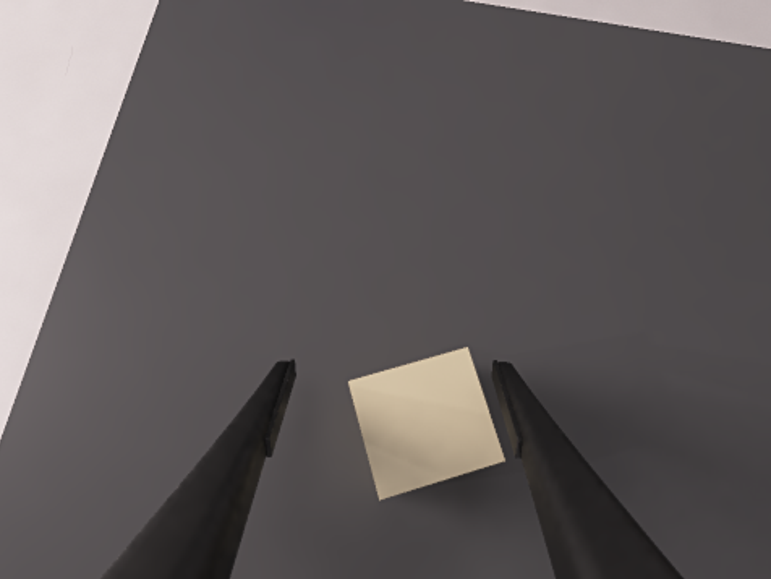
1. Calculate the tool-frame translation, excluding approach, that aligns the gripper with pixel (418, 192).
Jog 11mm to the right and 42mm up.
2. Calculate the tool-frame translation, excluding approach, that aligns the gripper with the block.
Jog 10mm to the right and 10mm down.
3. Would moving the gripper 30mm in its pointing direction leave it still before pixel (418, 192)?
Yes.
